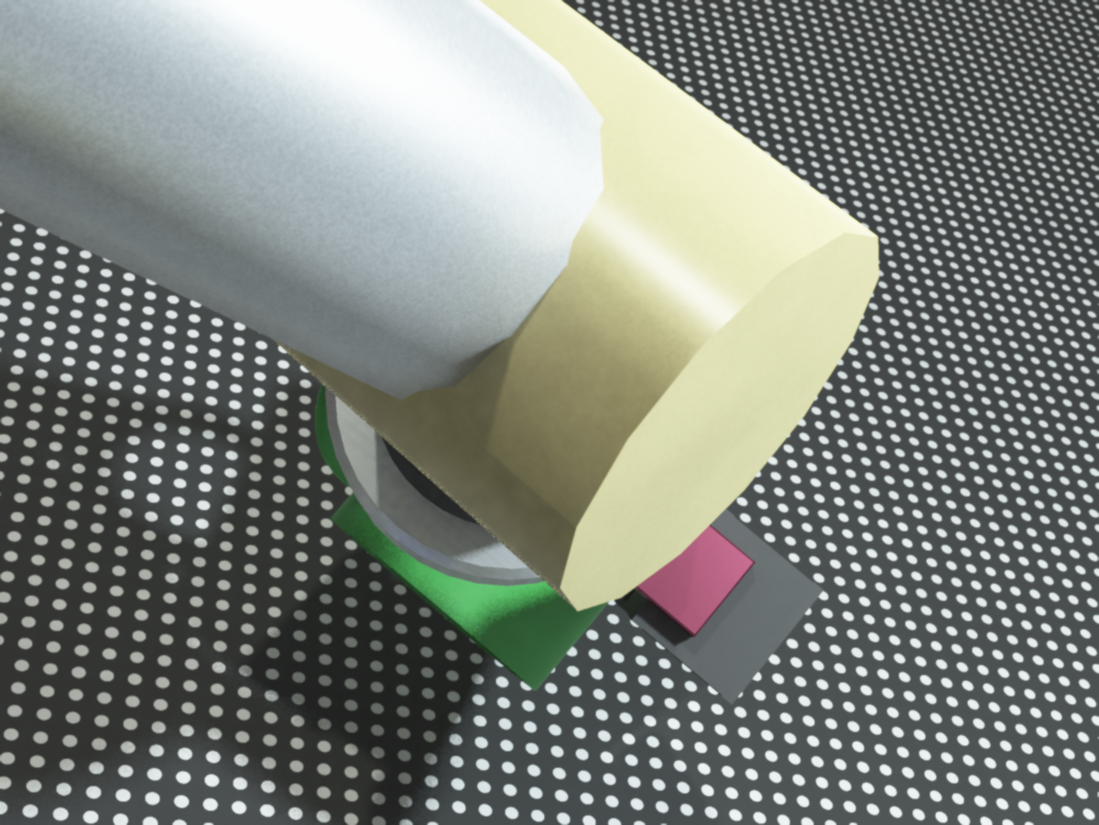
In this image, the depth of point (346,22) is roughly 20 cm.
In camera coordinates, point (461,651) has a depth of 61 cm.
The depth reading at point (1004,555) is 73 cm.
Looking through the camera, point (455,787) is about 58 cm away.
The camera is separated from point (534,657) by 53 cm.
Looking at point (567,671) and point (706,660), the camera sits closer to point (706,660).
